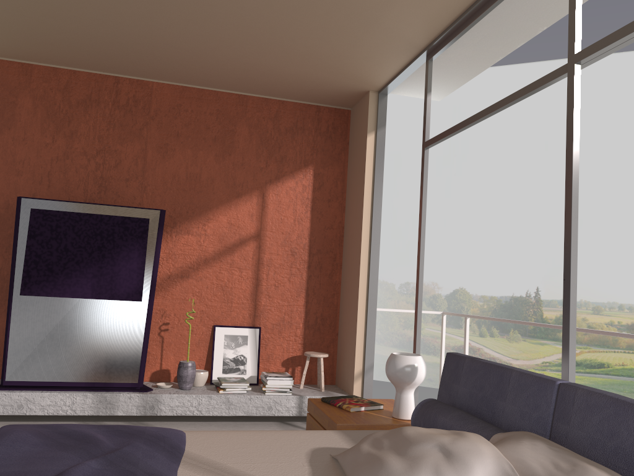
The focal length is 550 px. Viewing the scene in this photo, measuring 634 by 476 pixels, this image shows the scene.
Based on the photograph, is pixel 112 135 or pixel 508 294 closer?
pixel 112 135

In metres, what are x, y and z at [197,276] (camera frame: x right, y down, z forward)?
(-1.16, 0.37, 5.32)

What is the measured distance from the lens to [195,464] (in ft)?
6.58

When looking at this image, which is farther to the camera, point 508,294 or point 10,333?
point 508,294

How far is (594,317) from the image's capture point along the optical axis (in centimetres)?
1926

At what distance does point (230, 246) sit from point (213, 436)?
3163 millimetres

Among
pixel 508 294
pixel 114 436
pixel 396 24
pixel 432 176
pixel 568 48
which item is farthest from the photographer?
pixel 432 176

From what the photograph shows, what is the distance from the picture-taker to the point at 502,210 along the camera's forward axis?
21.0 meters

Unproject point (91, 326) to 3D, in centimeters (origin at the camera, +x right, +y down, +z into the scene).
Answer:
(-190, 75, 463)

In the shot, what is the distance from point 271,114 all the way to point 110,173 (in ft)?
5.52

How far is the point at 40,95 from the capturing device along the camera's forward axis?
5.09m

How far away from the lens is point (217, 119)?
18.0 feet

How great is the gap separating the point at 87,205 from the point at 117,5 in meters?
1.70

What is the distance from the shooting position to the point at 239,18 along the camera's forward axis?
4007 millimetres

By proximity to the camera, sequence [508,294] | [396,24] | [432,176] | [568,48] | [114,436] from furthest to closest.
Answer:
[432,176], [508,294], [396,24], [568,48], [114,436]

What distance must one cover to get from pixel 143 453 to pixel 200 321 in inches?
131

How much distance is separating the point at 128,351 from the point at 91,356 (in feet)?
0.97

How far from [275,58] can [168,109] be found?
1.32 meters

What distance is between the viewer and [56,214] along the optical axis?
184 inches

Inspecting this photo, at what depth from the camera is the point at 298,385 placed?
5442 millimetres

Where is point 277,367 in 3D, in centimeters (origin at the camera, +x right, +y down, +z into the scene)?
(-39, 129, 545)

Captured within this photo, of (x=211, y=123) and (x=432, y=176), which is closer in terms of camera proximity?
(x=211, y=123)

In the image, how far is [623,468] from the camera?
160 cm
